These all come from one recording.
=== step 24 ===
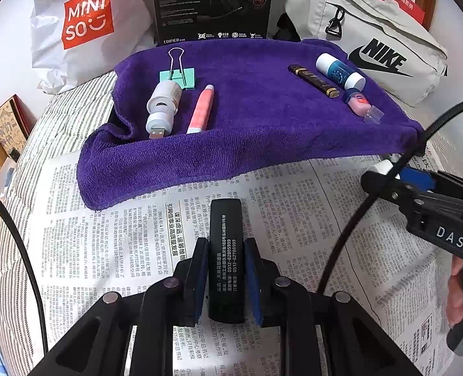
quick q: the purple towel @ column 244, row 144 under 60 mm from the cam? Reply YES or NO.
NO

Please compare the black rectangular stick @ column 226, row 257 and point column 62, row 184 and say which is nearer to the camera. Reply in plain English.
The black rectangular stick @ column 226, row 257, by the look of it.

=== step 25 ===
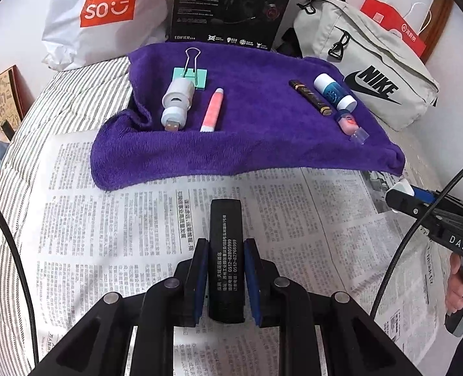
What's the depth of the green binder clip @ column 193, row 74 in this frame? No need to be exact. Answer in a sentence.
It's about 213 mm away.

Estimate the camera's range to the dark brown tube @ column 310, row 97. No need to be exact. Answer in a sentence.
It's 257 mm away.

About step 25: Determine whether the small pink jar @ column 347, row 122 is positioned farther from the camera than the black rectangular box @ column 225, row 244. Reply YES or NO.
YES

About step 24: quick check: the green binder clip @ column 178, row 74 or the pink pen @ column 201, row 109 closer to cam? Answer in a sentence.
The closer one is the pink pen.

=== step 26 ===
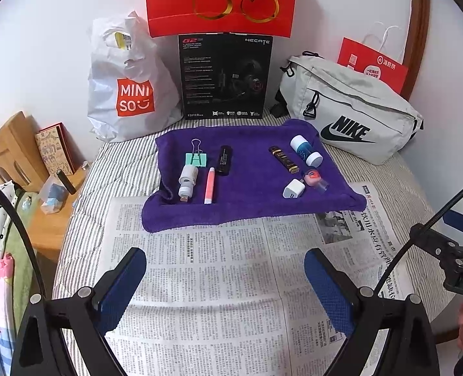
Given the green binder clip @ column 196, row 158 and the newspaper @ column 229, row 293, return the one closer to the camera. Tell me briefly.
The newspaper, it seems.

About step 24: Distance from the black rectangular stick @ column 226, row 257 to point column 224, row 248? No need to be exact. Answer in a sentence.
It's about 6 mm.

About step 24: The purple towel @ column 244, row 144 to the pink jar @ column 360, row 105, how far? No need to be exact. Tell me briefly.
Roughly 175 mm in a straight line.

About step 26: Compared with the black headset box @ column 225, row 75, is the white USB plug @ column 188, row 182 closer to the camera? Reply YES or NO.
YES

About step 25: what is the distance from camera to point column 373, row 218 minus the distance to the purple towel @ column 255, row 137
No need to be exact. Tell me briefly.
About 35 mm further away.

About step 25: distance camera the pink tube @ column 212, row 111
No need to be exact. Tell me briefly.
Somewhere near 181 mm.

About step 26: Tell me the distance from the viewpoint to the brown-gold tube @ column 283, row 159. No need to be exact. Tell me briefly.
Around 396 mm.

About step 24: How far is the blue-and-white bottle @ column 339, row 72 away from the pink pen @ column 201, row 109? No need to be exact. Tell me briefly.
Estimated: 211 mm.

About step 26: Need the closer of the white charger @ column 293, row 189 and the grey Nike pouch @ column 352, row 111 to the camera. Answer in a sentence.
The white charger sits closer.

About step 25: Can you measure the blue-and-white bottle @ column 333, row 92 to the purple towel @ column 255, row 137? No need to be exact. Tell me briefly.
Close to 214 mm.

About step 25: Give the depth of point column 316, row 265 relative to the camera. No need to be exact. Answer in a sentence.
I'd estimate 145 mm.

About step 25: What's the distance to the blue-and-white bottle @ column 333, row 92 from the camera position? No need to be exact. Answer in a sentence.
I'd say 261 mm.

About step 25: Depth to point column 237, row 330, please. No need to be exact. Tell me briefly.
107 mm from the camera.

